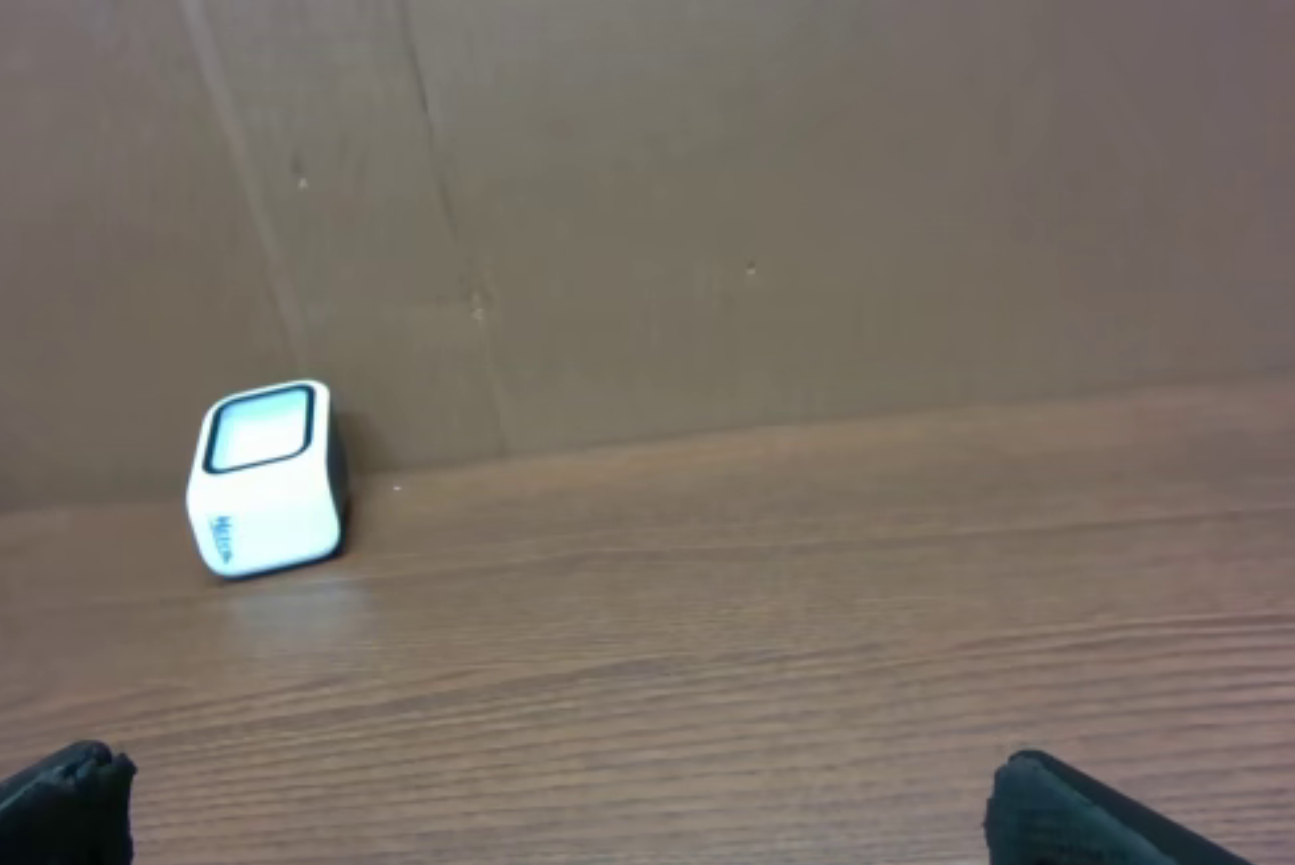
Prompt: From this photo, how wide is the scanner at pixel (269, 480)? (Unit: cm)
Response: roughly 9.4cm

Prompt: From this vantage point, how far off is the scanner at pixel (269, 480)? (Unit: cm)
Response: roughly 53.7cm

